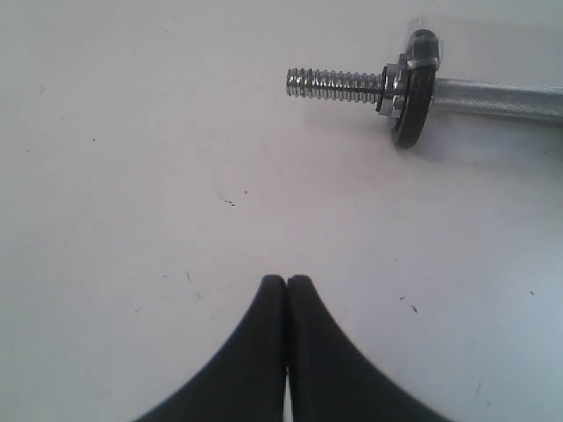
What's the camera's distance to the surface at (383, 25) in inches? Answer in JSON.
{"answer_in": 21.5}
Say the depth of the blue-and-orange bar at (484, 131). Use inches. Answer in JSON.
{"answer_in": null}
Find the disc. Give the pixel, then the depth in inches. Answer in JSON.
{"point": [413, 98], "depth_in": 12.4}
